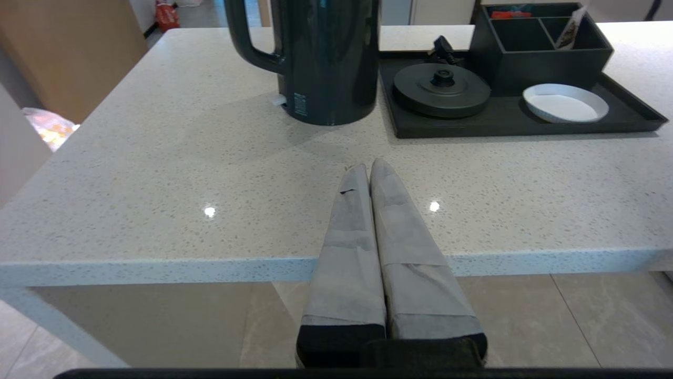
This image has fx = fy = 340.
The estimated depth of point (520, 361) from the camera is 1041 millimetres.
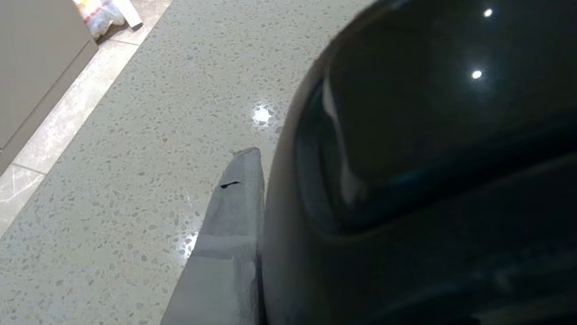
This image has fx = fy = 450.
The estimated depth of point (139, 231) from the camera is 274 millimetres.
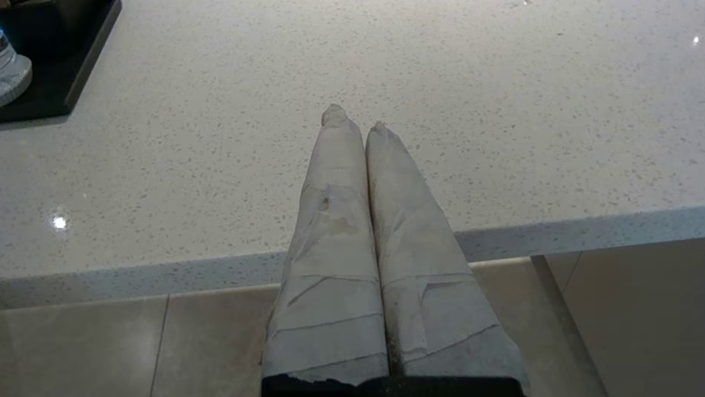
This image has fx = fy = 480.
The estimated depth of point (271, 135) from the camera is 415 millimetres.
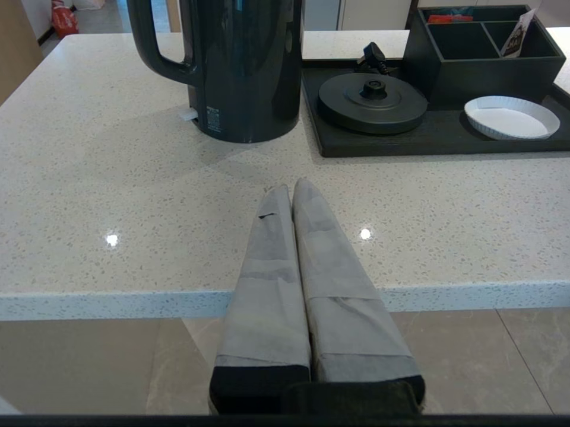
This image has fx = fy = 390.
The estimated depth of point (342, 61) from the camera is 594 millimetres.
